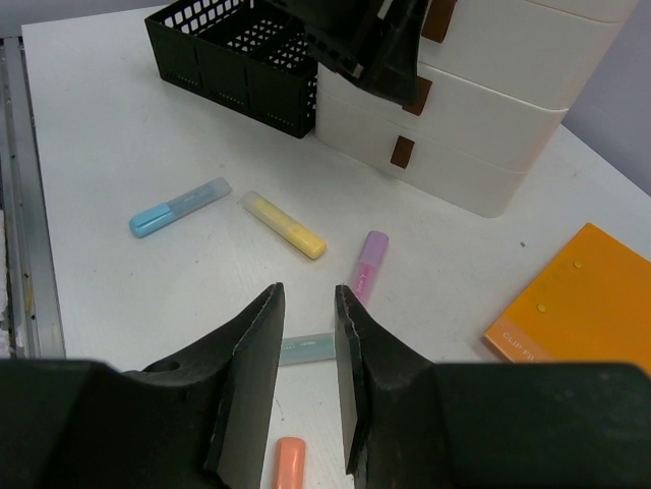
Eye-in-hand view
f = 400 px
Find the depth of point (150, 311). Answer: 38.4 centimeters.
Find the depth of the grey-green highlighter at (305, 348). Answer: 36.0 centimeters.
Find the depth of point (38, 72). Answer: 59.3 centimeters.
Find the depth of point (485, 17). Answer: 34.0 centimeters.
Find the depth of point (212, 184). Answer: 47.0 centimeters.
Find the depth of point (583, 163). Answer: 55.0 centimeters.
